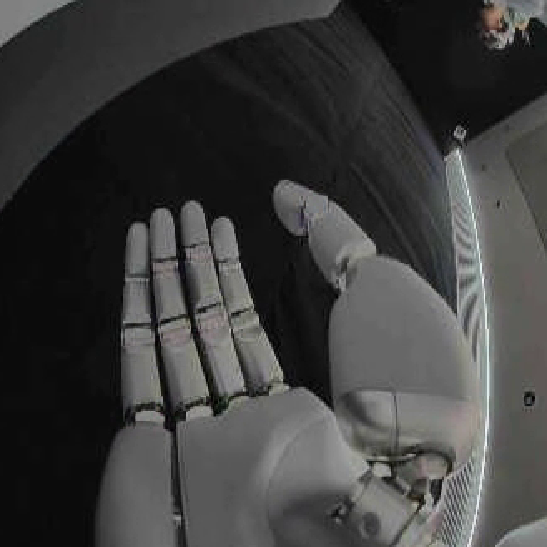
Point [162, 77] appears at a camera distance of 55.0cm.
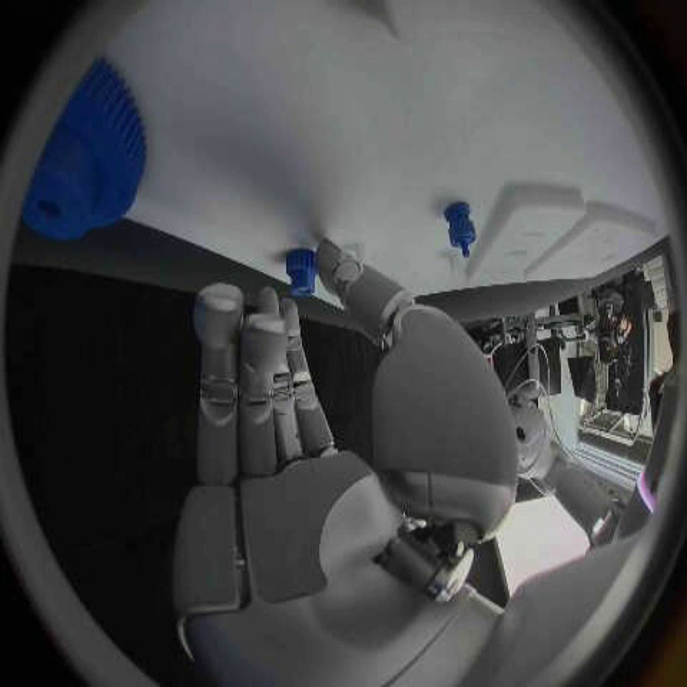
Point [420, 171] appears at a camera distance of 6.3cm.
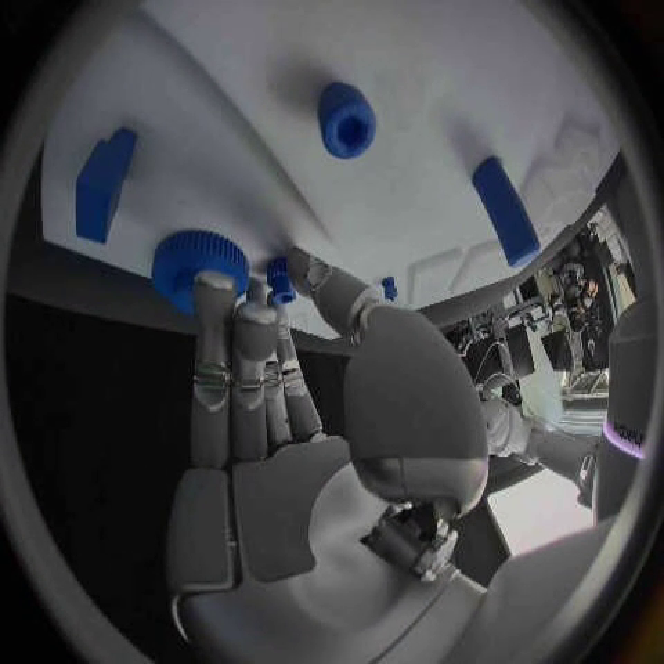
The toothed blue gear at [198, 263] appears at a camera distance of 8.1cm.
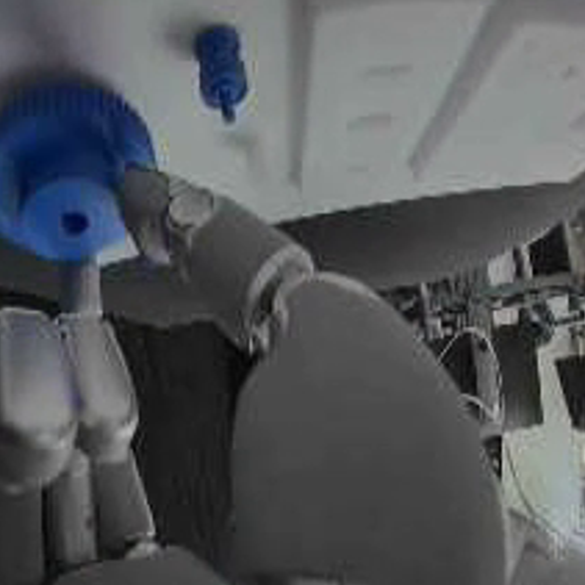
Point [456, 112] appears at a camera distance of 15.2cm.
